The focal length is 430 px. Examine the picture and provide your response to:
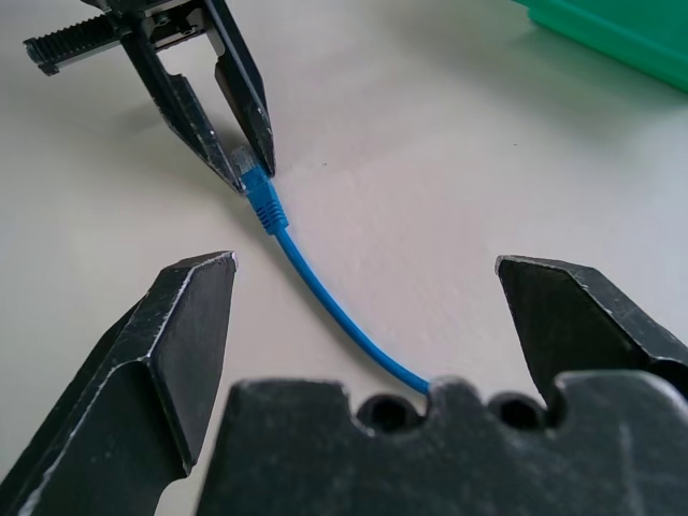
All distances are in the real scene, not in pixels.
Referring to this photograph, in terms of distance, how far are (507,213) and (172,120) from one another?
0.148 meters

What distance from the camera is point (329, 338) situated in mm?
167

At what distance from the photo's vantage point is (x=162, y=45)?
174mm

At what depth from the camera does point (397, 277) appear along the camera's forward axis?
17.7 cm

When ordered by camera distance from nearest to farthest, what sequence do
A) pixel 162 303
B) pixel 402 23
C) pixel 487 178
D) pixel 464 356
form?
pixel 162 303, pixel 464 356, pixel 487 178, pixel 402 23

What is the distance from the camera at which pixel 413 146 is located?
0.205m

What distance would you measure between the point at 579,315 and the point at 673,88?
0.714 ft

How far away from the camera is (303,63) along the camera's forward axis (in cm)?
22.5

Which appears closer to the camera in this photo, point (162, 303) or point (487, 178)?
point (162, 303)

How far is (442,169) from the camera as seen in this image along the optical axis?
7.85 inches

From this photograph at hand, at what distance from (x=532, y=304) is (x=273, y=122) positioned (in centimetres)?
16.0

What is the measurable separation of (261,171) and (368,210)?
50mm

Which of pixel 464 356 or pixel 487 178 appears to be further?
pixel 487 178

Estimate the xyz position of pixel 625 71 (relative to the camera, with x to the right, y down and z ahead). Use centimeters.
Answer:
(15.3, -10.0, 22.0)

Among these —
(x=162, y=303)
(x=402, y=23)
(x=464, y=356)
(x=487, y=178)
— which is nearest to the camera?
(x=162, y=303)

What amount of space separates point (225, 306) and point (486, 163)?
6.05 inches

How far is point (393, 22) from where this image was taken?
238 mm

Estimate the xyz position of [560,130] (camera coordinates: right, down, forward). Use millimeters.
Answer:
(111, -64, 207)

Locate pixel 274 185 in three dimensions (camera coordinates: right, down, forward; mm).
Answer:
(-28, -34, 194)

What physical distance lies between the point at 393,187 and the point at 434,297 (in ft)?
0.180

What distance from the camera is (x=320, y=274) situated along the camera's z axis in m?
0.178

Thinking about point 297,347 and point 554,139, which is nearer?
point 297,347

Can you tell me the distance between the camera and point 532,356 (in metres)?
0.089
